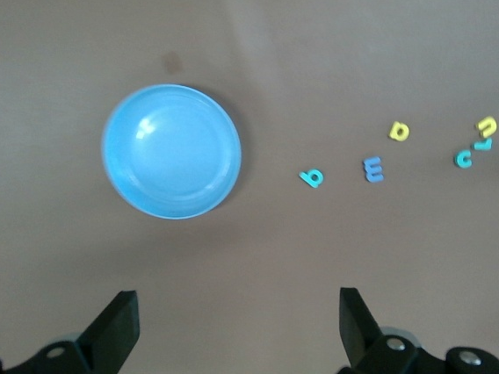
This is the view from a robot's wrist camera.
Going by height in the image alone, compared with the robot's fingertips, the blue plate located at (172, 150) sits higher.
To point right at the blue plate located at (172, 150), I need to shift 124 mm to the left and 56 mm up.
